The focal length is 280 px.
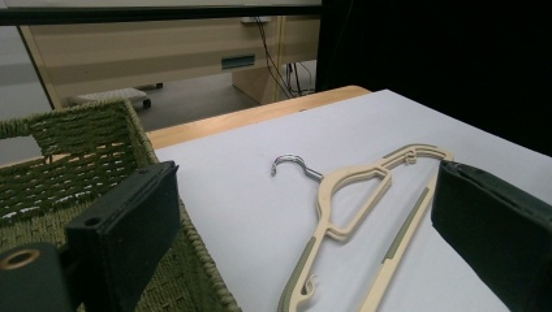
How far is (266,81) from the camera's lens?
1926mm

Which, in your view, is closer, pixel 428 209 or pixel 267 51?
pixel 428 209

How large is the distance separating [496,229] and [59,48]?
4.875ft

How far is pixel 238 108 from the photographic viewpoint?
196.4cm

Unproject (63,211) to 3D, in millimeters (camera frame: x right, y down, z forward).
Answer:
(-243, 63, 320)

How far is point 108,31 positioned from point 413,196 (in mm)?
1360

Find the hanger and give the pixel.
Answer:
(363, 215)

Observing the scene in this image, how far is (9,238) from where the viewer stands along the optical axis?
28.8 centimetres

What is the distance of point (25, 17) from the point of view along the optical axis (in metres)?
0.787

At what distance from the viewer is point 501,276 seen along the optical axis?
71 mm

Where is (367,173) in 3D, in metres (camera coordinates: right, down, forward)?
(0.136, 0.026, 0.420)

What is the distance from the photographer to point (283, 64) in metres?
1.828

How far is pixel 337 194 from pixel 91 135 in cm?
30.8

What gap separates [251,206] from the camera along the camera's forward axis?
14.08 inches

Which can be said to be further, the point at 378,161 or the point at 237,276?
the point at 378,161

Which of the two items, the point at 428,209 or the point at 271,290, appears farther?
the point at 428,209

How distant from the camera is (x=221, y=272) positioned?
0.917ft

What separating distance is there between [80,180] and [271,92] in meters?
1.660

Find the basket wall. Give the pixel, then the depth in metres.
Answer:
(78, 156), 0.315 metres
